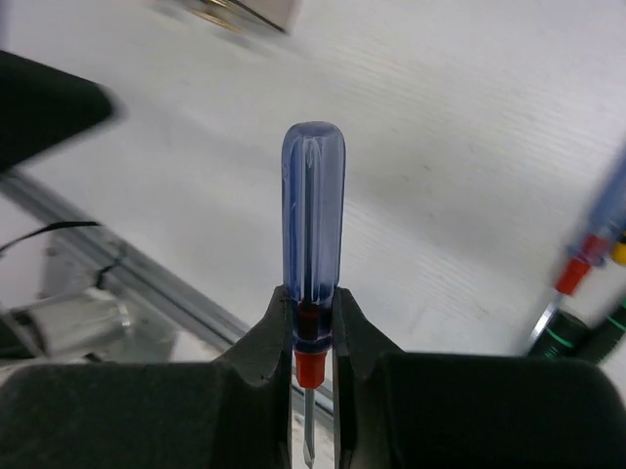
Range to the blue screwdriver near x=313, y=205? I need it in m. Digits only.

0.108

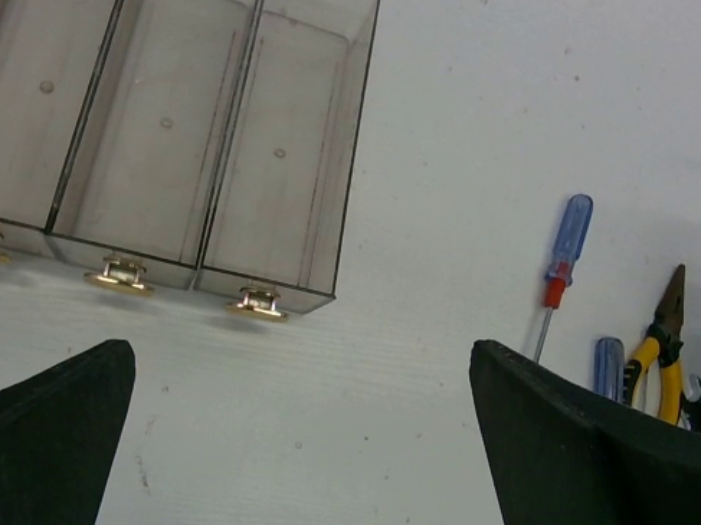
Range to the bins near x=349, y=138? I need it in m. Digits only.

0.376

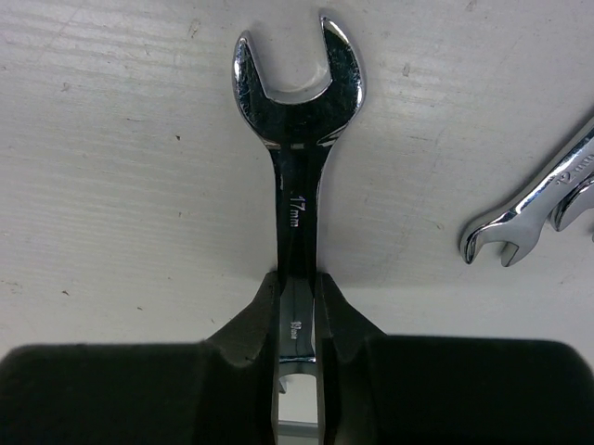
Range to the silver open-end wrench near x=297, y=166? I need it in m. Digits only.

0.108

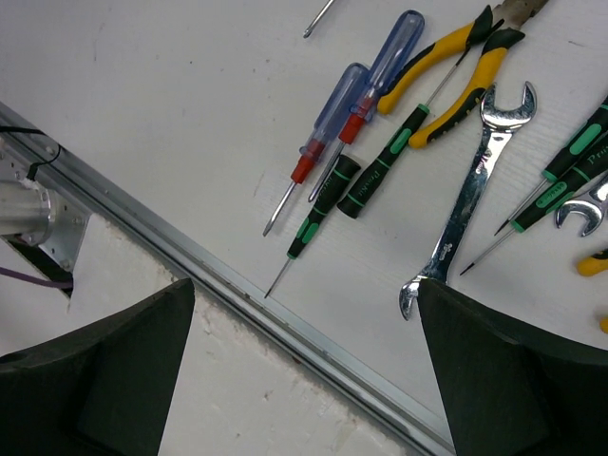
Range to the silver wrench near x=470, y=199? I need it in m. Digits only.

0.262

